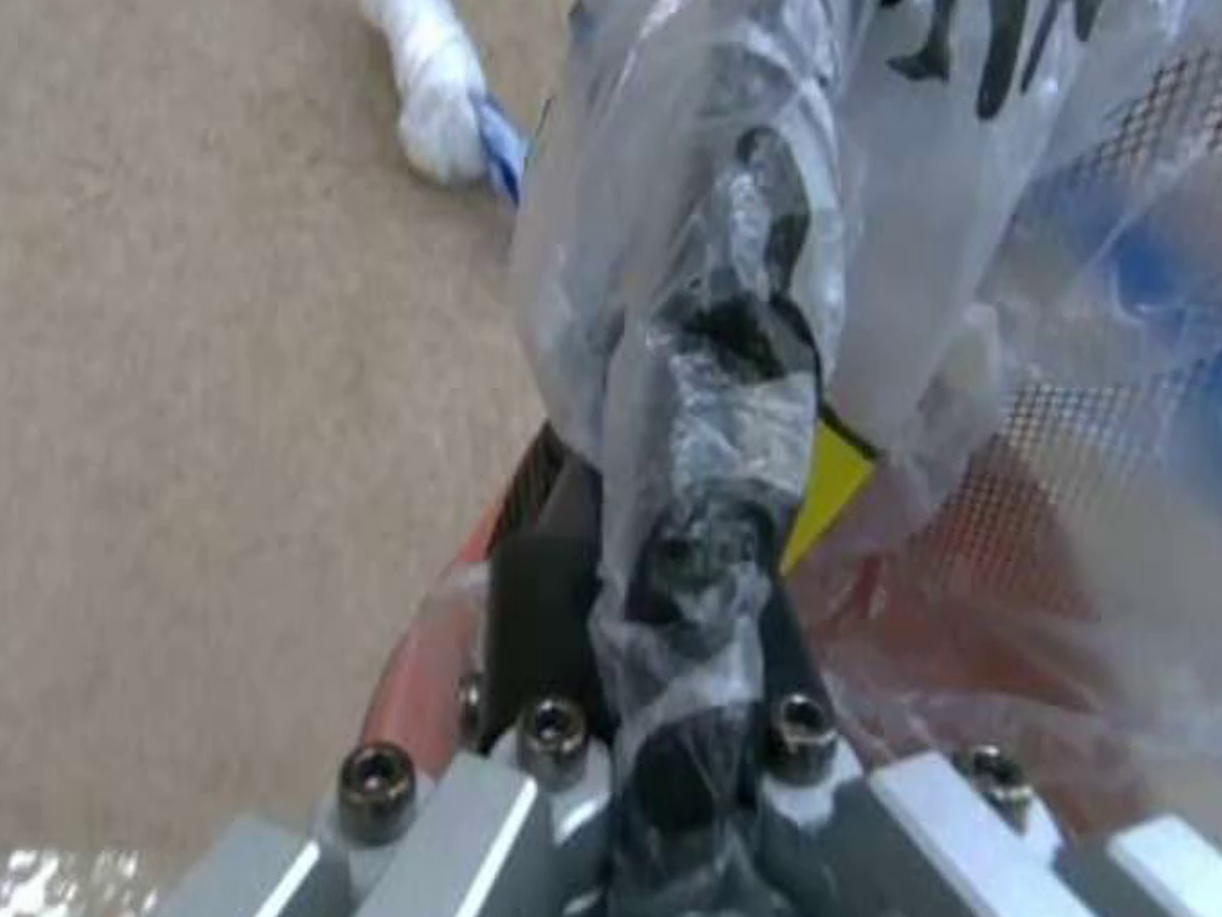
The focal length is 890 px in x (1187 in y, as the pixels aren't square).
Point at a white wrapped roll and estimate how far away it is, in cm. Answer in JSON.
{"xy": [430, 49], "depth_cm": 51.7}
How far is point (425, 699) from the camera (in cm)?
12.2
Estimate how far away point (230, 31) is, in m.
0.54
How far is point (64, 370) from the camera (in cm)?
45.2
